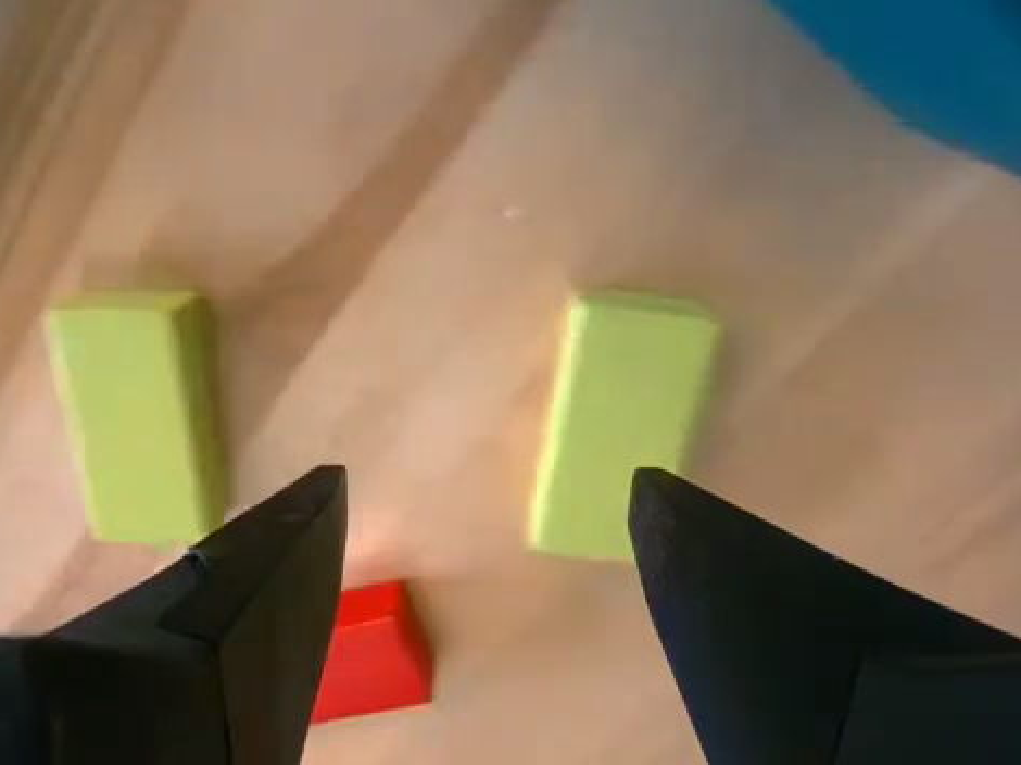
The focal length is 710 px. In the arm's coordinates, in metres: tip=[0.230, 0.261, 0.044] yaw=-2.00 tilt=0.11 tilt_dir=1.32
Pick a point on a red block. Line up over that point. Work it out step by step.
Red block: pixel (376, 676)
Spot straight below the gripper: (508, 376)
Gap right in the picture ≈ -0.030 m
Gap up in the picture ≈ -0.079 m
Picture right, in the arm's axes = (cos(yaw), sin(yaw)) = (cos(-2.00), sin(-2.00)) = (-0.416, -0.909)
Picture up, in the arm's axes = (-sin(yaw), cos(yaw)) = (0.909, -0.416)
Move = gap right × picture right + gap up × picture up = -0.030 × (-0.416, -0.909) + (-0.079) × (0.909, -0.416) = (-0.059, 0.060) m
Goal = tip + move = (0.230, 0.261) + (-0.059, 0.060) = (0.171, 0.321) m
Length of the move = √((-0.059)² + 0.060²) = 0.084 m
Lined up before moving (within 0.02 m)? 0.084 ≥ 0.02, so no
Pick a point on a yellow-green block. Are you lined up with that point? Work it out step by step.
Yellow-green block: pixel (641, 337)
Spot straight below the gripper: (508, 376)
Gap right in the picture ≈ 0.026 m
Gap up in the picture ≈ 0.014 m
Picture right, in the arm's axes = (cos(yaw), sin(yaw)) = (cos(-2.00), sin(-2.00)) = (-0.416, -0.909)
Picture up, in the arm's axes = (-sin(yaw), cos(yaw)) = (0.909, -0.416)
Move = gap right × picture right + gap up × picture up = 0.026 × (-0.416, -0.909) + 0.014 × (0.909, -0.416) = (0.002, -0.029) m
Goal = tip + move = (0.230, 0.261) + (0.002, -0.029) = (0.232, 0.232) m
Length of the move = √(0.002² + (-0.029)²) = 0.029 m
Lined up (within 0.02 m)? 0.029 ≥ 0.02, so no
